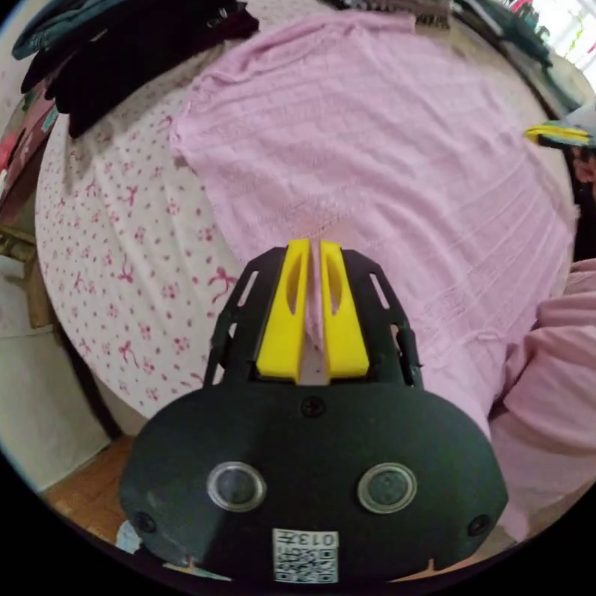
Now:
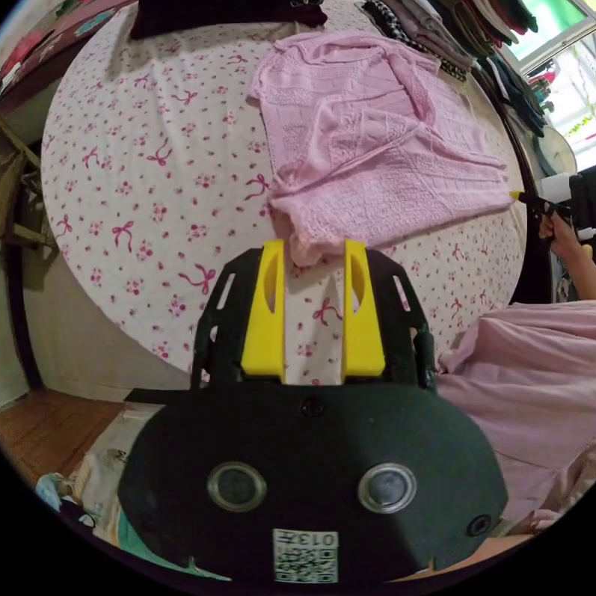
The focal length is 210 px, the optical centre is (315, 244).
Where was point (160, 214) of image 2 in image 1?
[146, 332]
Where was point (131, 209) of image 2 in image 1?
[123, 329]
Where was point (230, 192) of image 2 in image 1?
[196, 298]
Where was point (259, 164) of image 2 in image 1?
[215, 255]
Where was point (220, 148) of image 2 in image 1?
[173, 249]
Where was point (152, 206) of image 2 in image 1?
[137, 326]
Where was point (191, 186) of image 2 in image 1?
[160, 300]
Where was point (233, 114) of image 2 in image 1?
[174, 199]
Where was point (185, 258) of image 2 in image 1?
[179, 369]
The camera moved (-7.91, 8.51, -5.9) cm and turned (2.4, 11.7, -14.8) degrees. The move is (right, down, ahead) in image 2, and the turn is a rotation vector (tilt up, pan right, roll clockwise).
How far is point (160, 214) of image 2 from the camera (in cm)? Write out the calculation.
In image 1: (146, 332)
Lens distortion: too large to triangulate
Depth ≈ 19.6 cm
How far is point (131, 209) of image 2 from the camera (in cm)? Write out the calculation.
In image 1: (123, 329)
Lens distortion: too large to triangulate
Depth ≈ 18.4 cm
